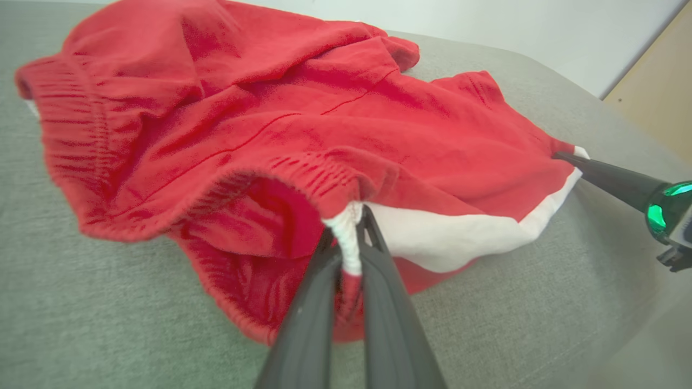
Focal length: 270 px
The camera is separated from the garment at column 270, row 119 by 16 centimetres.
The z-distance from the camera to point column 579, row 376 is 13 centimetres.
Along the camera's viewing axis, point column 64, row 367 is 8 centimetres out.
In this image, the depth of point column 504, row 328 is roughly 14 centimetres.
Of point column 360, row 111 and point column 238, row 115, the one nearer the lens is point column 238, row 115.
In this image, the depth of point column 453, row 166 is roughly 18 centimetres.
